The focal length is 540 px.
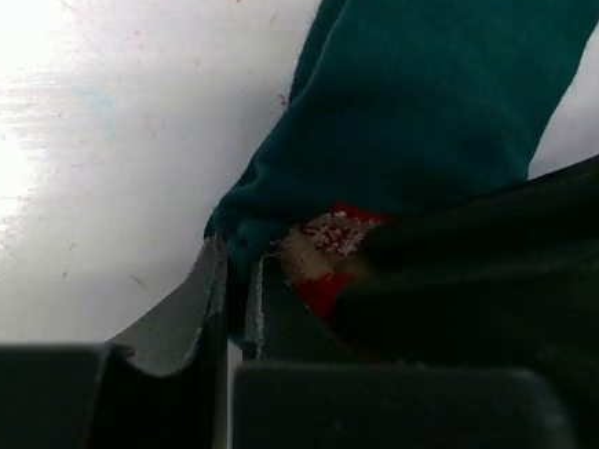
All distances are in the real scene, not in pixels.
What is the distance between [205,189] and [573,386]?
0.099 meters

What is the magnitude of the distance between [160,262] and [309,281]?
4.2 cm

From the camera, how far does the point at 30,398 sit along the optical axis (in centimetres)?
3.2

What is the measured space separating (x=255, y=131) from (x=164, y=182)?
29 mm

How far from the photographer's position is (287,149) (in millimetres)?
148

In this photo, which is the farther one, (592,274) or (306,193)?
(306,193)

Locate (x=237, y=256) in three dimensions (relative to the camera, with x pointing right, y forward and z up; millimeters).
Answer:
(-15, 132, -8)

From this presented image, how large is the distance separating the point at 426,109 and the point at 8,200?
0.384 feet

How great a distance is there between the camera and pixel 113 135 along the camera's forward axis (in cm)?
13.8

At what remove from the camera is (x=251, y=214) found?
148mm

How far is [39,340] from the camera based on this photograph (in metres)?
0.146

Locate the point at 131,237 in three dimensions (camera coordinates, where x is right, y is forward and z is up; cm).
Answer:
(-4.6, 14.7, -0.4)

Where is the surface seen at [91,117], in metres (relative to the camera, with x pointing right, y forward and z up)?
(-0.054, 0.135, 0.028)

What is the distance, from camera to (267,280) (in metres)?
0.113

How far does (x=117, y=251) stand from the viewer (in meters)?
0.147

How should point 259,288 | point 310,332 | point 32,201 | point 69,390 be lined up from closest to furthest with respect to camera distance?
point 69,390, point 310,332, point 259,288, point 32,201

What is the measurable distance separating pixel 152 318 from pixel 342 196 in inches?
3.00

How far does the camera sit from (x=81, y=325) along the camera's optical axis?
149 mm

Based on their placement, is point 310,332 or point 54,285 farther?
point 54,285

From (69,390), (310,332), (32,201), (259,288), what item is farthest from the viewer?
(32,201)

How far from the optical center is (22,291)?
0.462 ft

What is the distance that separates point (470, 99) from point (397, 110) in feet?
0.079

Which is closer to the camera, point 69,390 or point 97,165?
point 69,390
